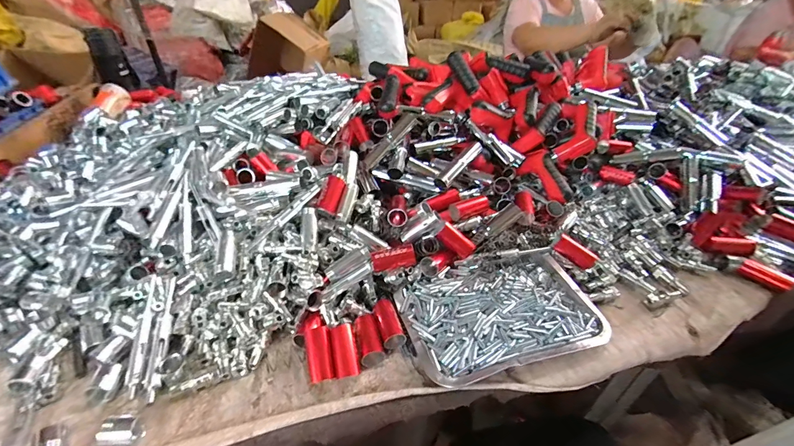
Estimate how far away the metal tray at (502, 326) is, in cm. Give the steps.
Opposite edges: (413, 363), (598, 308)
Physical span ≈ 26.4 cm
Span in the image = √((598 - 413)² + (363 - 308)²) = 193 px
Focal length ≈ 350 px
Distance = focal length · physical span / span in the image = 350 · 26.4 / 193 = 47.9 cm
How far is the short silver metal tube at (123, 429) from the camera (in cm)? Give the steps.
Opposite edges: (95, 434), (145, 434)
Physical span ≈ 5.1 cm
Span in the image = 145 - 95 = 50 px
Distance = focal length · physical span / span in the image = 350 · 5.1 / 50 = 35.7 cm
